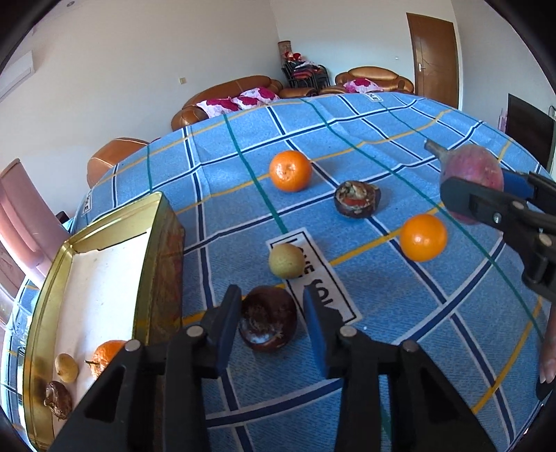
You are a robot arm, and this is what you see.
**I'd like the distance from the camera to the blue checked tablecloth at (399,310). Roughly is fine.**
12 cm

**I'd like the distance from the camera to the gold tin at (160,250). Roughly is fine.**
15 cm

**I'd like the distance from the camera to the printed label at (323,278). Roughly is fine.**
15 cm

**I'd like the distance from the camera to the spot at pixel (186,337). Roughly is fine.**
7 cm

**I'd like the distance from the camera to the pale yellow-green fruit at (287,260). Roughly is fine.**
15 cm

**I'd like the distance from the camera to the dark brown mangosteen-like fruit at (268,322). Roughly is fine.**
11 cm

